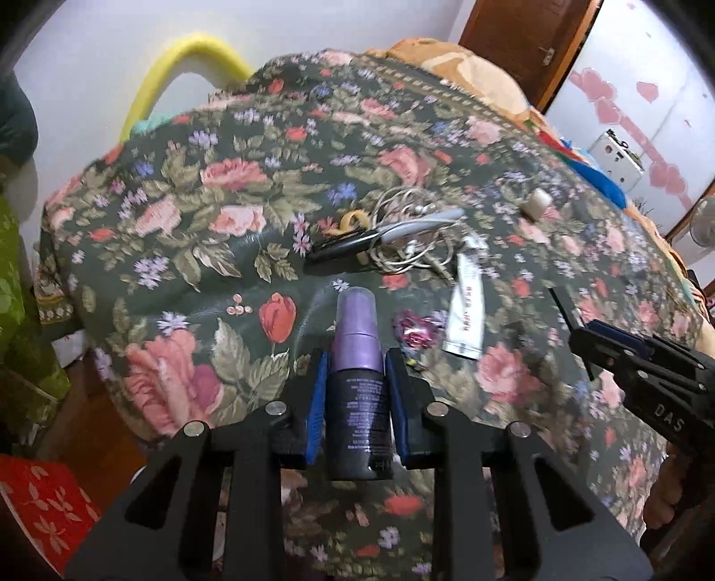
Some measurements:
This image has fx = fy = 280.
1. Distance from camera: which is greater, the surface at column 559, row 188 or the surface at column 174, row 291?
The surface at column 559, row 188 is farther.
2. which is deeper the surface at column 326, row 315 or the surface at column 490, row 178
the surface at column 490, row 178
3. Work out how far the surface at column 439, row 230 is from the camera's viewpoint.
Roughly 232 millimeters.
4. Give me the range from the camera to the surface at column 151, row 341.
Approximately 104 millimeters.
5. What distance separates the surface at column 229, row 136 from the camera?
It's 204 millimeters away.
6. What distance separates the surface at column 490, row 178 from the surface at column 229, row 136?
Straight line: 310 millimeters.
